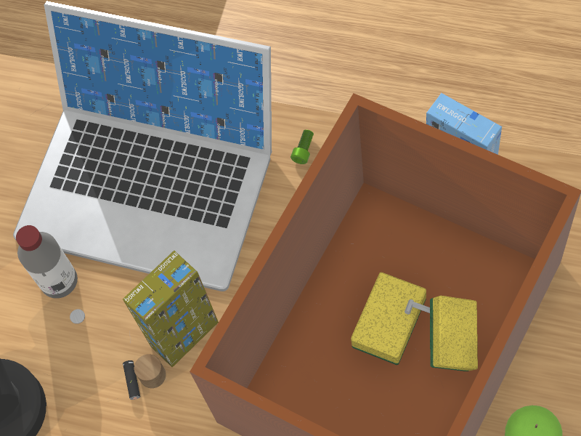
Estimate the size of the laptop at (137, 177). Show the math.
True size ~ 33.1 cm
Edge pixels: (120, 266), (168, 26)
Apparent size = sqrt((168 - 120)**2 + (266 - 26)**2) = 245 px
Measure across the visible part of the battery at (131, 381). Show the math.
True size ~ 5.3 cm
Edge pixels: (127, 360), (135, 399)
Apparent size = sqrt((135 - 127)**2 + (399 - 360)**2) = 40 px
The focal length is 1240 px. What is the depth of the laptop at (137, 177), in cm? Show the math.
Distance = focal length * true size / apparent size = 1240 * 33.1 / 245 = 167.5 cm
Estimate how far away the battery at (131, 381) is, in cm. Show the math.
Distance = focal length * true size / apparent size = 1240 * 5.3 / 40 = 164.3 cm
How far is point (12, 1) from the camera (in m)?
2.746
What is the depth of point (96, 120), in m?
1.785
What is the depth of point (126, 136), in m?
1.768
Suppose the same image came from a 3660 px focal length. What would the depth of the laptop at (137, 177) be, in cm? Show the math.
Distance = focal length * true size / apparent size = 3660 * 33.1 / 245 = 494.5 cm
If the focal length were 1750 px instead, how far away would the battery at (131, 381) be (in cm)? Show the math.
Distance = focal length * true size / apparent size = 1750 * 5.3 / 40 = 231.9 cm
